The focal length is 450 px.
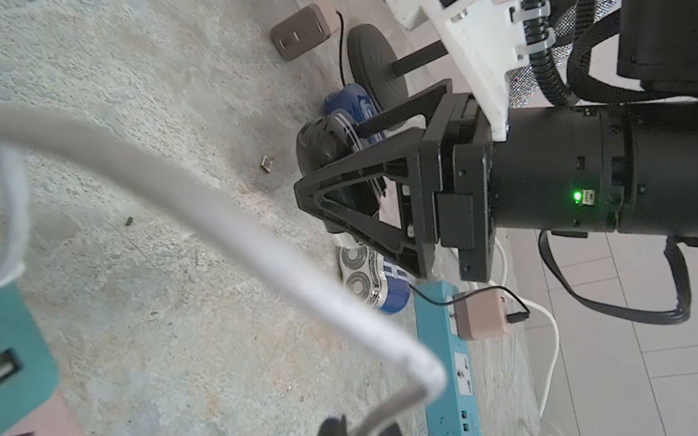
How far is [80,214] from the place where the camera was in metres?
0.18

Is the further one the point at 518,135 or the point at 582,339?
the point at 582,339

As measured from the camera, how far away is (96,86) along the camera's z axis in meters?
0.20

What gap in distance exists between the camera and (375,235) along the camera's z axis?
25.0cm

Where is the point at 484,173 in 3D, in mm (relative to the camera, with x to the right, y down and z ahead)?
(61, -19, 200)

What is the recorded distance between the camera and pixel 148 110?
8.58 inches

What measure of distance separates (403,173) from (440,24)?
0.224 ft

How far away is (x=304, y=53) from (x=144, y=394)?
251 millimetres

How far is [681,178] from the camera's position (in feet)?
0.62

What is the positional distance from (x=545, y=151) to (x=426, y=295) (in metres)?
0.24

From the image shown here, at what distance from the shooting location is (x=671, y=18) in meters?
0.16

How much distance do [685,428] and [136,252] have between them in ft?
2.68

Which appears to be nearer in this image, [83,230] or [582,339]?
[83,230]

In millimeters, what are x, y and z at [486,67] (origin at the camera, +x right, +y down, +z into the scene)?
(61, -63, 196)

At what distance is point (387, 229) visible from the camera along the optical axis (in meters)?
0.25

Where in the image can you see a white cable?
[183, 189]

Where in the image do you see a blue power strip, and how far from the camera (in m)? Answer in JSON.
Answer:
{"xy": [451, 428], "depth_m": 0.387}

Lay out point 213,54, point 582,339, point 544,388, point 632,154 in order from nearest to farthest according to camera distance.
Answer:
point 632,154 → point 213,54 → point 544,388 → point 582,339

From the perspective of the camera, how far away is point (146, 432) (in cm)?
18.8
